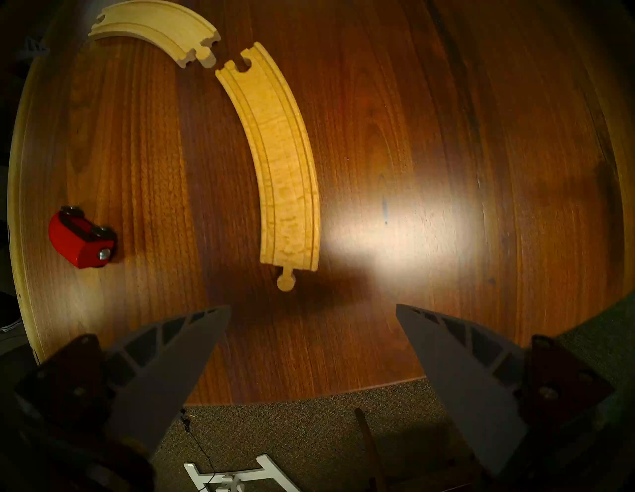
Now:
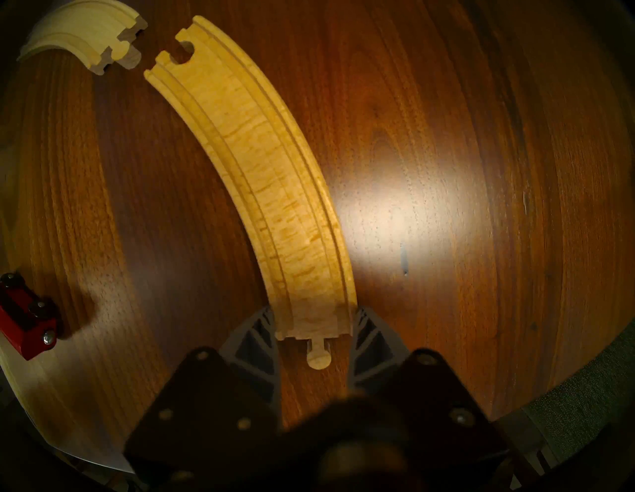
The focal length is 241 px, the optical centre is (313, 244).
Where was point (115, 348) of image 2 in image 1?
[163, 267]
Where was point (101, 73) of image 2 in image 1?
[184, 66]
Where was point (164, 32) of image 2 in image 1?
[233, 46]
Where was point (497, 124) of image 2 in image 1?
[457, 124]
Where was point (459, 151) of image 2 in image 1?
[427, 142]
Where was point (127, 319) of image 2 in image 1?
[180, 243]
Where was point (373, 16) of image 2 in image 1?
[375, 49]
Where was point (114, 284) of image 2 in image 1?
[176, 215]
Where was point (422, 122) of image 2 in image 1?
[402, 121]
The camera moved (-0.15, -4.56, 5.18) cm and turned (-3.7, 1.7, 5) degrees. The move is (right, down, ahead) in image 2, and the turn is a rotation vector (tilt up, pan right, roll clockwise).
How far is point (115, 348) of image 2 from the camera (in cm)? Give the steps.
Same point in image 1: (163, 267)
Lens distortion: too large to triangulate
Depth by eye ~ 12.5 cm
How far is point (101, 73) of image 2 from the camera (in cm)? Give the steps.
Same point in image 1: (184, 66)
Lens distortion: too large to triangulate
Depth by eye ~ 10.2 cm
